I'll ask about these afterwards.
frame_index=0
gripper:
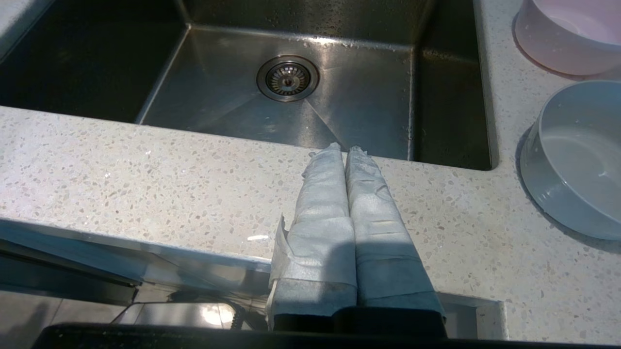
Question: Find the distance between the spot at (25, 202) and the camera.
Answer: 233 mm

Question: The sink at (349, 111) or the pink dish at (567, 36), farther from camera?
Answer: the sink

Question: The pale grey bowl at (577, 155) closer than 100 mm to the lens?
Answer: no

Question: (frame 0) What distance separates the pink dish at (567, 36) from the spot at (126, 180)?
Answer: 382 mm

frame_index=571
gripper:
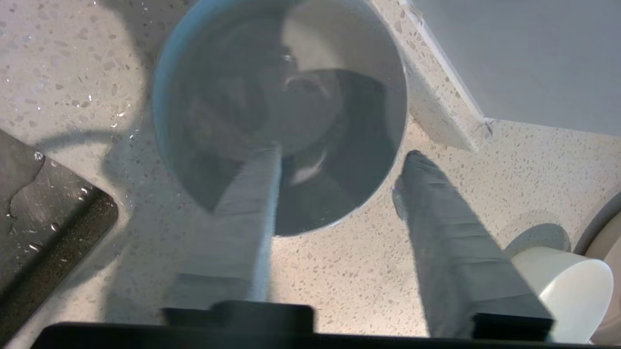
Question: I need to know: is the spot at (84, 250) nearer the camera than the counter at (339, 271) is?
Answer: yes

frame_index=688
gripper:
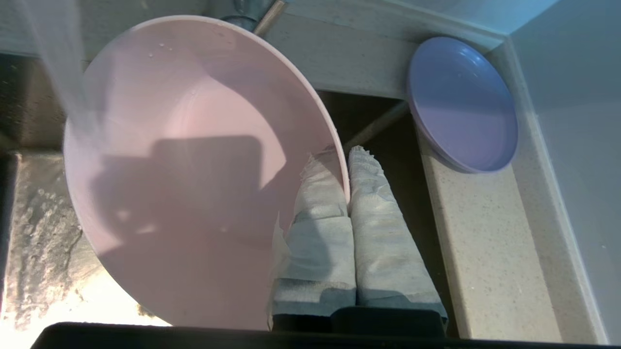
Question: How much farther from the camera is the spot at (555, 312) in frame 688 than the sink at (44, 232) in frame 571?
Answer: 234 mm

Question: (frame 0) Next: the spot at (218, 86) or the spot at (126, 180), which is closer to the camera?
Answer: the spot at (126, 180)

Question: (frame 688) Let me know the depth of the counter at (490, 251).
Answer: 404 mm

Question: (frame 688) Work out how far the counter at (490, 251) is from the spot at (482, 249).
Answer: 14 mm

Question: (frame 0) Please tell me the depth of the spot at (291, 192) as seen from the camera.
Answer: 239 mm

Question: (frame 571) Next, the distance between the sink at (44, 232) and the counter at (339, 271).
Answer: 187 mm

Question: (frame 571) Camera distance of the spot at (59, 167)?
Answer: 168 mm

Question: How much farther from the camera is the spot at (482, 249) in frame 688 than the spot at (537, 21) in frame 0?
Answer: 122 mm

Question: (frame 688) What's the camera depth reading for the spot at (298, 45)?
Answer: 387 mm

